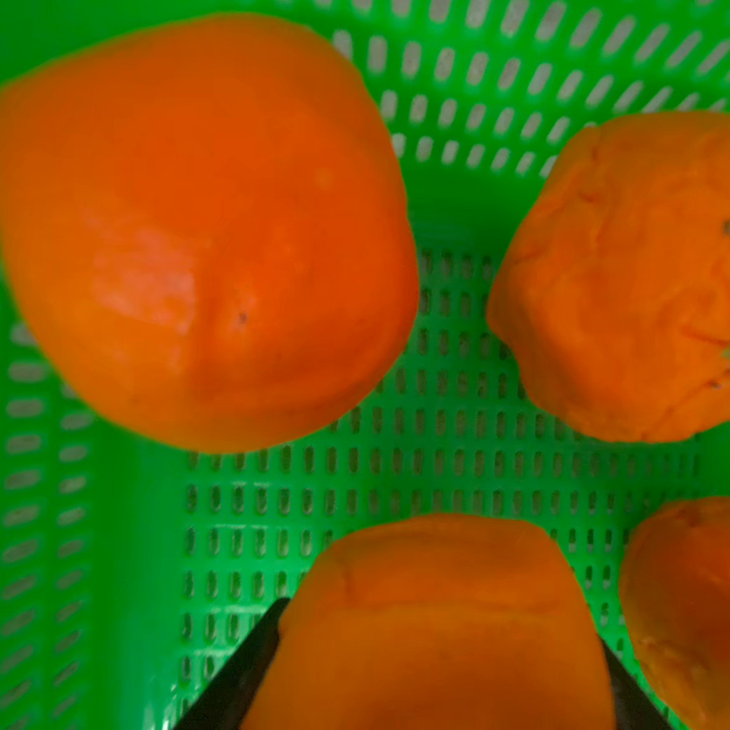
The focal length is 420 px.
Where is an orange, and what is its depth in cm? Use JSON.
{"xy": [194, 172], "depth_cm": 5.8}
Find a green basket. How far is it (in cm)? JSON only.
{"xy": [60, 564], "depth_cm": 10.1}
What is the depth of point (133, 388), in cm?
6.6
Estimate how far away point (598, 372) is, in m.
0.08
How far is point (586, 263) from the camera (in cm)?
7.9
